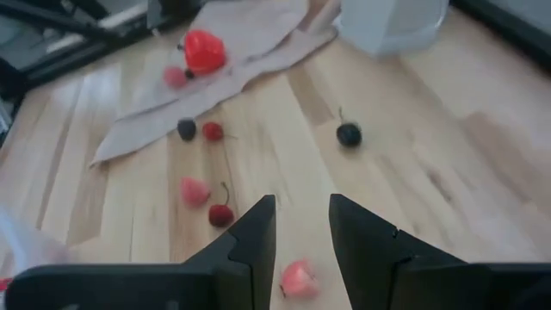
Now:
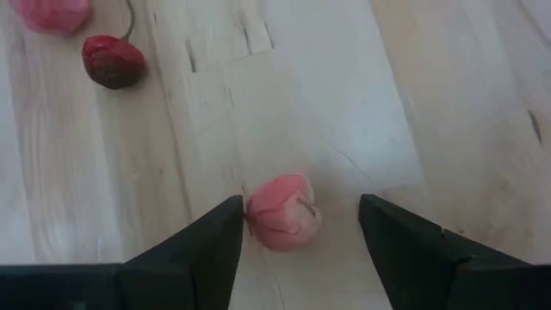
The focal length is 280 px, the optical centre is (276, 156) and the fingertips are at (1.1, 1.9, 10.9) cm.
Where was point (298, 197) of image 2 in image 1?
[303, 270]
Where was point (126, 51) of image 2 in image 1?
[225, 210]
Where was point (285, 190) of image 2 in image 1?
[296, 265]
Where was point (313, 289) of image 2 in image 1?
out of view
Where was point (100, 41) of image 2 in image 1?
[215, 207]
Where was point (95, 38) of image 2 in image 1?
[213, 206]
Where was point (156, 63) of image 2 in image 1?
[237, 214]
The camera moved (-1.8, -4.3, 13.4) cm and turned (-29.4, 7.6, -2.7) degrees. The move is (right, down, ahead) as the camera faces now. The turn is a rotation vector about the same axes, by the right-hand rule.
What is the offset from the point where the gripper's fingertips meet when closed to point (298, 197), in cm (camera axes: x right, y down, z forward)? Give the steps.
In image 1: (303, 270)
Lens distortion: small
With the camera's turn undone = (303, 270) rotated by (29.4, -7.6, 2.7) degrees = (263, 120)
Parallax in y = 120 - 197 = -77 px
Pixels from centre = 120 - 156 = -36 px
Depth = (focal length * move down - pixels from centre * move ahead) / parallax = (280 * (-4.3) - (-36) * 13.4) / (-77) = (-1204 - (-482.4)) / (-77) = -721.6 / (-77) = 9.4 cm
Right of the camera = (x - centre x) * depth / focal length = (298 - 276) * 9.4 / 280 = 0.7 cm
Down from the camera = (y - centre y) * depth / focal length = (197 - 156) * 9.4 / 280 = 1.4 cm
Offset = (right, down, depth) - fingertips = (0.7, 1.4, 9.4) - (1.1, 1.9, 10.9) = (-0.4, -0.5, -1.5) cm
If I closed now, would that point be between the fingertips? maybe
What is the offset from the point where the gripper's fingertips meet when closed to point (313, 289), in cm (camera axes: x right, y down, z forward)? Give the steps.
In image 1: out of view, so can't triangulate
Estimated depth ~ 11.2 cm
Right of the camera = (x - centre x) * depth / focal length = (313 - 276) * 11.2 / 280 = 1.5 cm
Down from the camera = (y - centre y) * depth / focal length = (289 - 156) * 11.2 / 280 = 5.3 cm
Offset = (right, down, depth) - fingertips = (1.5, 5.3, 11.2) - (1.1, 1.9, 10.9) = (0.4, 3.4, 0.3) cm
If I closed now, would that point be between the fingertips? no
